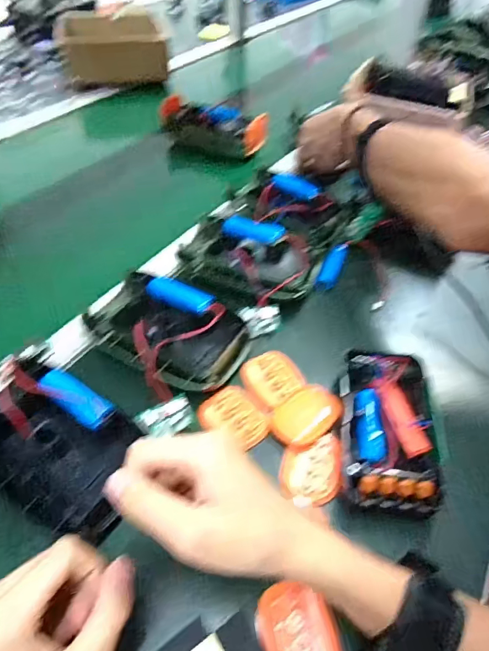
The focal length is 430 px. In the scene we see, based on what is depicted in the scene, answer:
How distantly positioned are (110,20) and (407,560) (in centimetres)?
113.2

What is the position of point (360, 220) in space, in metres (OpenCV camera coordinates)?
(0.152, -0.135, 0.553)

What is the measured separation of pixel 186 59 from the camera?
1.037 meters

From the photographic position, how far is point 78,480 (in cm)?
32.1

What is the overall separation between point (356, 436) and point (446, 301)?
0.202m

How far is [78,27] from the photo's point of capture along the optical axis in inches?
36.30

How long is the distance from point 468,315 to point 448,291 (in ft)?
0.109

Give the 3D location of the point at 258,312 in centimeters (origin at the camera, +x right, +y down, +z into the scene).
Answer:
(1.6, -1.3, 45.0)

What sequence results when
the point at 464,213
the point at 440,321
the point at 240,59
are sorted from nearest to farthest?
the point at 464,213
the point at 440,321
the point at 240,59

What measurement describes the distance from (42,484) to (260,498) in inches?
6.94

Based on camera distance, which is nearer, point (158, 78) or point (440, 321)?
point (440, 321)

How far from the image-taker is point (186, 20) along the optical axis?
1.278 meters

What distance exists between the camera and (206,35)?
115.7 cm

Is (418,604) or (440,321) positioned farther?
(440,321)

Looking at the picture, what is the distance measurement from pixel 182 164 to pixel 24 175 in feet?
1.002

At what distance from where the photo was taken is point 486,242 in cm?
33.0

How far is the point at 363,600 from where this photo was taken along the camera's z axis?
23.1 cm

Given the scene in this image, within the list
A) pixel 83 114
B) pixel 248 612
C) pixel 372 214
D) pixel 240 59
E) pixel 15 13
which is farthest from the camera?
pixel 240 59

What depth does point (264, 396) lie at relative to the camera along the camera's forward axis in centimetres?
39.9

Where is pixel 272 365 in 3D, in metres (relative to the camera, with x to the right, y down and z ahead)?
(0.028, 0.040, 0.414)

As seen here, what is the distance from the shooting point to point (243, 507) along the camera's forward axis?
9.11 inches

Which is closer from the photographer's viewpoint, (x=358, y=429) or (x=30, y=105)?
(x=358, y=429)

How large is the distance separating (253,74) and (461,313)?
99.2 cm
